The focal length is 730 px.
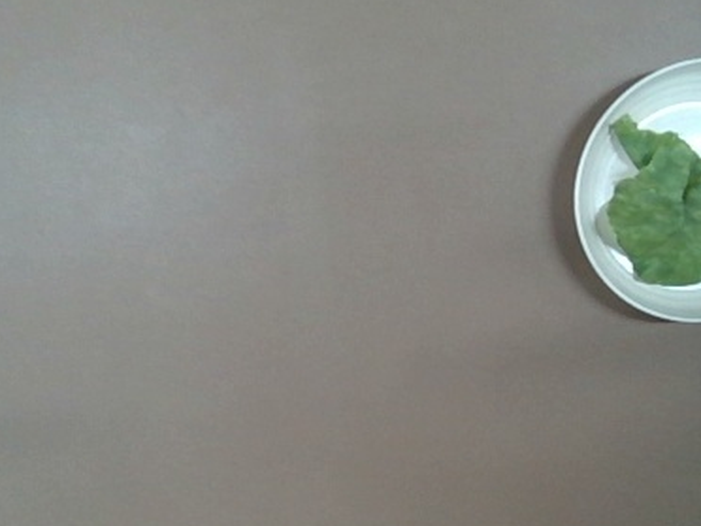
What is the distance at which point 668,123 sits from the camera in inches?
22.45

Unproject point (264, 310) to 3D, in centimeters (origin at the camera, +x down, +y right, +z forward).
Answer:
(3.9, -7.0, 59.6)

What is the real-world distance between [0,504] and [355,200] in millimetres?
401

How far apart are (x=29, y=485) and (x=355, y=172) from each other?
38.5cm

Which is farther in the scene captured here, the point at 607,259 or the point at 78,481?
the point at 78,481

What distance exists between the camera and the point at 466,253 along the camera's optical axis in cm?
58.8

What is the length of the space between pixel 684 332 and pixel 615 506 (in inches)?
6.23

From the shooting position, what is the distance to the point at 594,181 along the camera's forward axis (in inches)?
22.47

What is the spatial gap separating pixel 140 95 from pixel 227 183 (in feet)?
0.31

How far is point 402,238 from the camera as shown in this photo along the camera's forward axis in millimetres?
588

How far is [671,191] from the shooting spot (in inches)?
22.00

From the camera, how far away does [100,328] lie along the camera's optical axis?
0.60 meters

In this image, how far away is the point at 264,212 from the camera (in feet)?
1.93

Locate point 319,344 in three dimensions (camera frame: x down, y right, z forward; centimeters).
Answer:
(6.7, -2.5, 59.8)

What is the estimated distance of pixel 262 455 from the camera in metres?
0.61

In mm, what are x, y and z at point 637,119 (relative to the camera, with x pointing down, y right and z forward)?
(-110, 223, 570)

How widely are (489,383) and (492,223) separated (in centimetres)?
13.2

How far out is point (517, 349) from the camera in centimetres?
59.4

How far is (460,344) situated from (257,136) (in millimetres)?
233
